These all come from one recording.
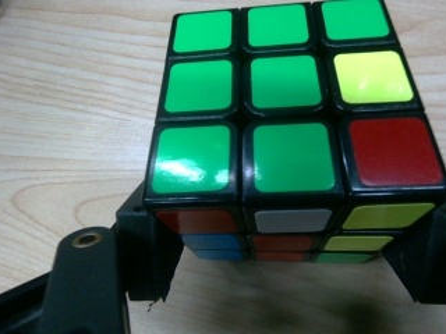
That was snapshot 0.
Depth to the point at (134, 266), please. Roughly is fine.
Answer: 7 centimetres
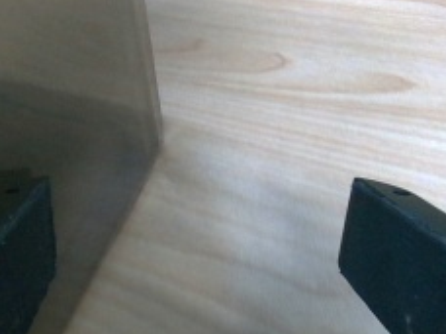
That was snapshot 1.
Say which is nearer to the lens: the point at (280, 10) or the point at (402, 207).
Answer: the point at (402, 207)
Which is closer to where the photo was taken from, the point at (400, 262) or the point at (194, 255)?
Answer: the point at (400, 262)
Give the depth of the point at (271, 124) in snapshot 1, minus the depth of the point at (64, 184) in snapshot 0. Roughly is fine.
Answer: 5 centimetres
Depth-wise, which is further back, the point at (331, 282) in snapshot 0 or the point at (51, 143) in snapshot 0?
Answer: the point at (51, 143) in snapshot 0
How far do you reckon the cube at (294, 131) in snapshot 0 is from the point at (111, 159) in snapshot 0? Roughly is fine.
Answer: 10 centimetres
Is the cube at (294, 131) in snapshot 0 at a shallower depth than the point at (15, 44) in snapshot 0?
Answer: yes
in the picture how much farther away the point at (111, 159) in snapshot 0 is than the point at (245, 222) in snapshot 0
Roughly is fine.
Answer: 7 centimetres
